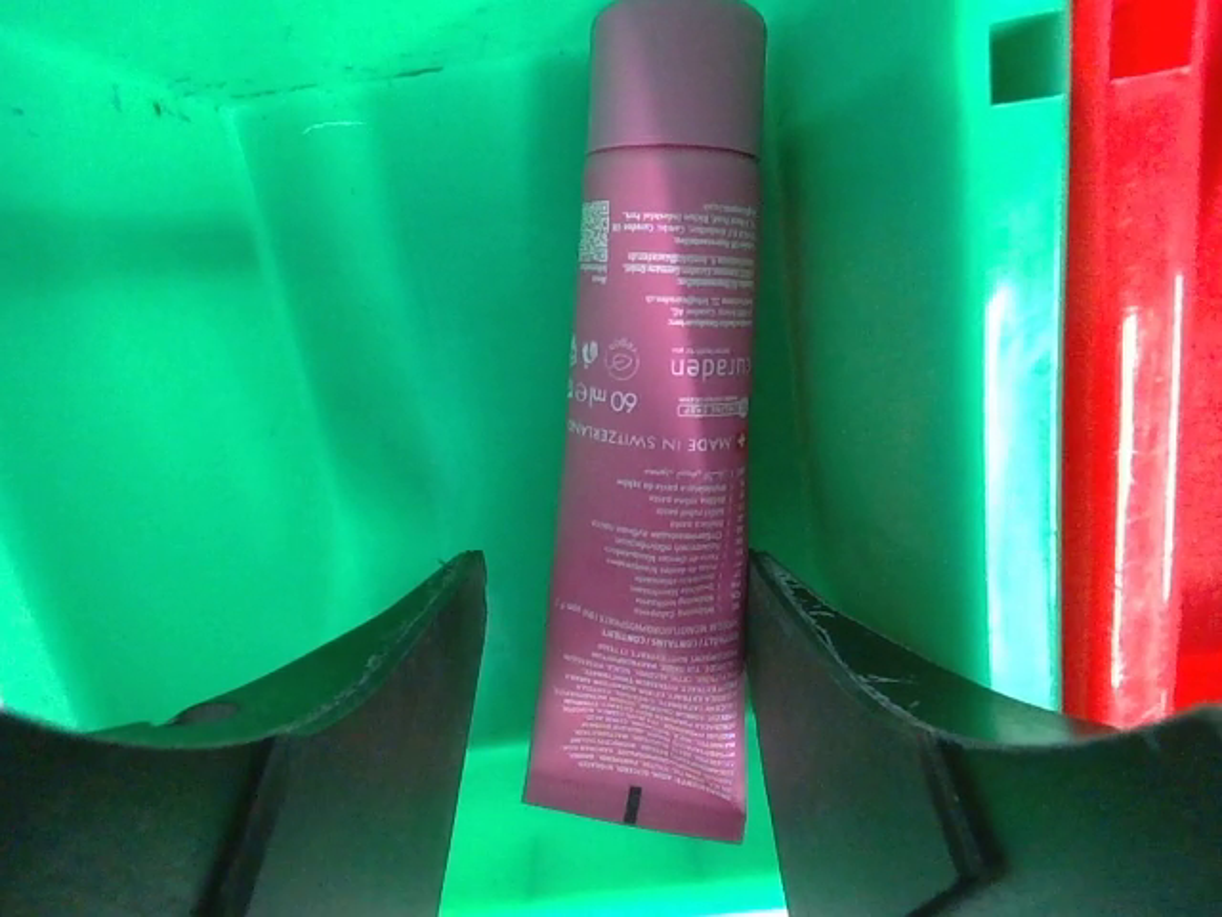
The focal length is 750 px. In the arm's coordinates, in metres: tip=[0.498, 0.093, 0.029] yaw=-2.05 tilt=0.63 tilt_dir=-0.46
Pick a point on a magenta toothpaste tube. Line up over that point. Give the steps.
Magenta toothpaste tube: pixel (638, 721)
Spot straight below the gripper: (608, 553)
Error right in the image ≈ 0.006 m
Error up in the image ≈ -0.015 m
Image right, in the arm's axes = (cos(yaw), sin(yaw)) = (cos(-2.05), sin(-2.05)) = (-0.461, -0.887)
Image up, in the arm's axes = (-sin(yaw), cos(yaw)) = (0.887, -0.461)
Move = error right · image right + error up · image up = 0.006 · (-0.461, -0.887) + (-0.015) · (0.887, -0.461) = (-0.016, 0.002) m
New position = tip + move = (0.498, 0.093) + (-0.016, 0.002) = (0.482, 0.095) m
Distance to move = √((-0.016)² + 0.002²) = 0.016 m
Lined up before moving (within 0.02 m)? 0.016 < 0.02, so yes
